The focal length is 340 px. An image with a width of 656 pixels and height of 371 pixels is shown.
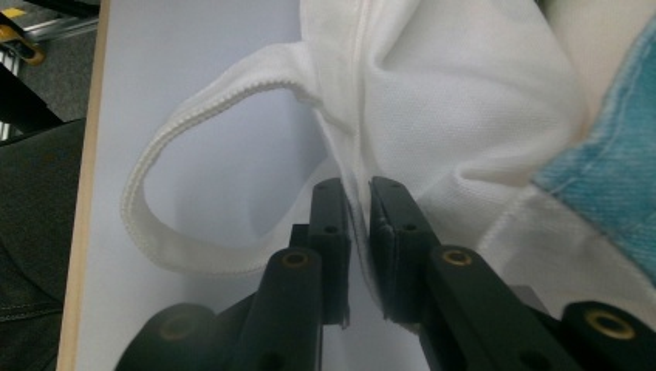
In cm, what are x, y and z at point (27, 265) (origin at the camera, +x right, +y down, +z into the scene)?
(-24.2, 6.5, 26.9)

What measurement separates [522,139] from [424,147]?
3.1 cm

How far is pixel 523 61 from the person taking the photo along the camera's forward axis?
12.1 cm

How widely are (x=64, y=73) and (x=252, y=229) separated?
1362 millimetres

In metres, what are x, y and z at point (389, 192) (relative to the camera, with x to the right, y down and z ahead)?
(0.017, 0.002, 0.095)

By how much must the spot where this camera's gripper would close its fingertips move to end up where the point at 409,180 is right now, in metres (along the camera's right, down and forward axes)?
(0.020, -0.008, 0.008)

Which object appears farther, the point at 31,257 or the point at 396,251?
the point at 31,257

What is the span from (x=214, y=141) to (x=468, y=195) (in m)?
0.128

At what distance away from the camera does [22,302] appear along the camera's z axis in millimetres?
266

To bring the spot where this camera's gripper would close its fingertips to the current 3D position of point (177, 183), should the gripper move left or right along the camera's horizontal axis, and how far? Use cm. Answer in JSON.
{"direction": "left", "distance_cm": 8.5}

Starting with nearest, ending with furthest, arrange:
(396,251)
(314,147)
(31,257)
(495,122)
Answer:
1. (396,251)
2. (495,122)
3. (314,147)
4. (31,257)

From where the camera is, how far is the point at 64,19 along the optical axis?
1.188 metres

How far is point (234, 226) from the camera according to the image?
15.8cm

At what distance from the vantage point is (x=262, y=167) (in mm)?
167

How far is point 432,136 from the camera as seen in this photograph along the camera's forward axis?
11.7 centimetres

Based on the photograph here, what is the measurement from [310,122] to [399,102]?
0.060 metres

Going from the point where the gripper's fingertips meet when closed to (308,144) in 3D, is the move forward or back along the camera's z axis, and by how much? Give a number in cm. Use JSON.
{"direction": "forward", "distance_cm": 5.5}

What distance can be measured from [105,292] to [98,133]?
90 mm

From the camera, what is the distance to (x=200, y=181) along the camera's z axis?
16.8cm

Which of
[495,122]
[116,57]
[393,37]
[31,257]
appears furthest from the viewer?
[31,257]

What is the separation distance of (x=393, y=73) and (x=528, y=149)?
56mm

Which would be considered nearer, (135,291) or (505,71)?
(505,71)

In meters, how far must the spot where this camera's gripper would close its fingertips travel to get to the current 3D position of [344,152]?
0.019

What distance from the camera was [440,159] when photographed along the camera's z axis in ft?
0.380

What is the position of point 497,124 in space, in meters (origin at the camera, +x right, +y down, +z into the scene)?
(0.056, -0.020, 0.111)

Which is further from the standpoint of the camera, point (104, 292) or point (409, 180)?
point (104, 292)

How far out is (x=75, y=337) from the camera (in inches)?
5.91
